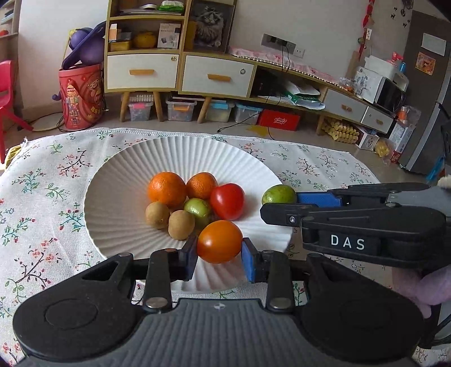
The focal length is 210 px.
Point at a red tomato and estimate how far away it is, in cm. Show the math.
Location: (227, 198)
Edge pixels: (210, 201), (243, 202)
Span in pixels = sqrt((243 - 210)**2 + (202 - 201)**2) = 33 px
Actual span ~ 3.3 cm
Distance from the camera = focal length * actual span / span in pixels = 210 * 3.3 / 33 = 21.0 cm
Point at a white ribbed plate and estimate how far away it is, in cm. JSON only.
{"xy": [116, 200], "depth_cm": 19.3}
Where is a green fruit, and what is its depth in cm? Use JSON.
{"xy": [284, 194], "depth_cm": 17.6}
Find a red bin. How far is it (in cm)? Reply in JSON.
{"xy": [80, 83], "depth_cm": 77.7}
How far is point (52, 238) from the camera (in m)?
0.163
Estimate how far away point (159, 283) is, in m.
0.073
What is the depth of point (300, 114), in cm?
128.8
